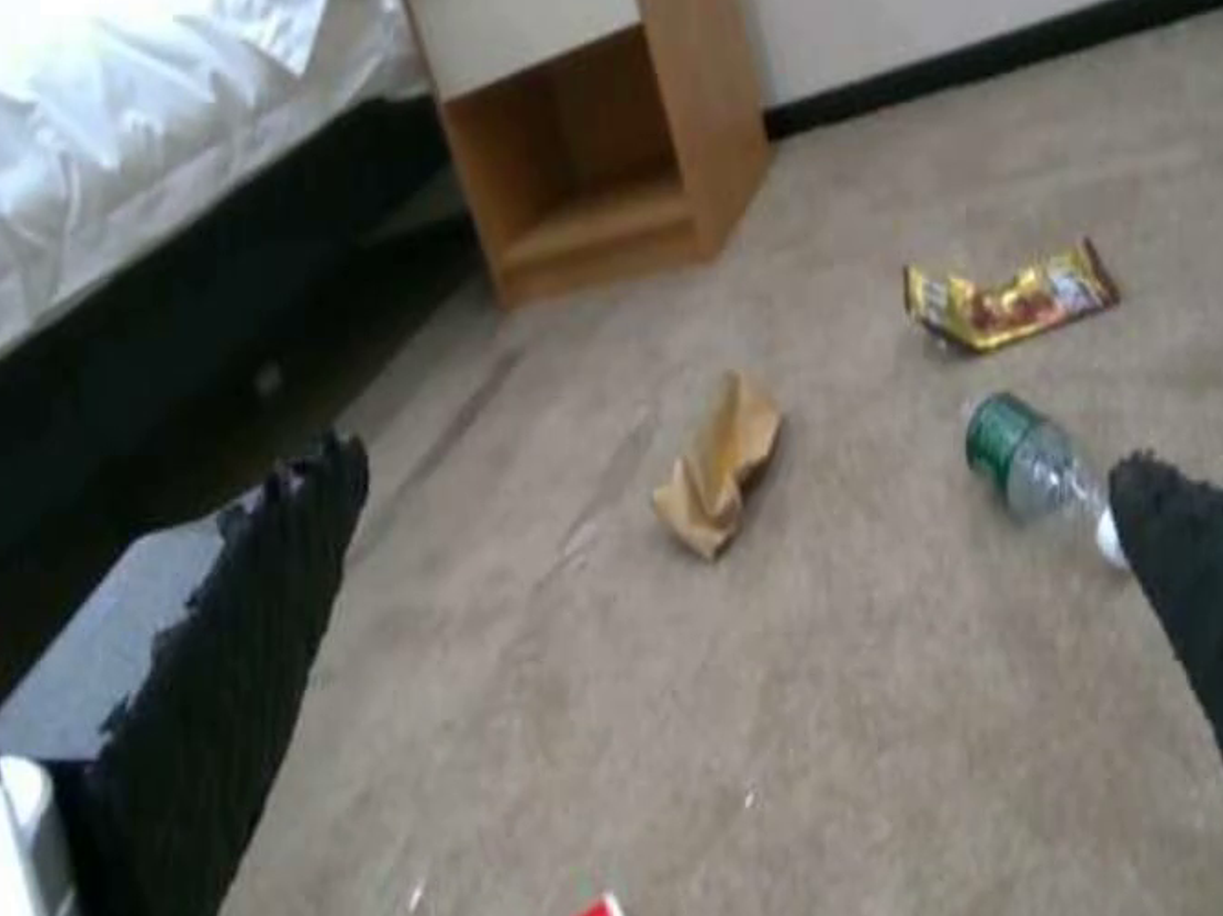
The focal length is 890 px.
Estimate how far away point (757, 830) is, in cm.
58.9
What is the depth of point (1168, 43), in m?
1.259
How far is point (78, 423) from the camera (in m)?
0.983
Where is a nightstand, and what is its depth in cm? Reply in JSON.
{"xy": [575, 17], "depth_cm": 124.5}
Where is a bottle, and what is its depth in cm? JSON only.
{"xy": [1016, 445], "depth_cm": 67.0}
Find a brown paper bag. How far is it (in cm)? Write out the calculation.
Position in the image: (696, 503)
Edge pixels: (680, 536), (767, 393)
Size in the image = sqrt((767 - 680)^2 + (536 - 393)^2) = 167 px
Actual size ≈ 16.3 cm
Distance = focal length * actual size / size in the image = 890 * 16.3 / 167 = 86.9 cm
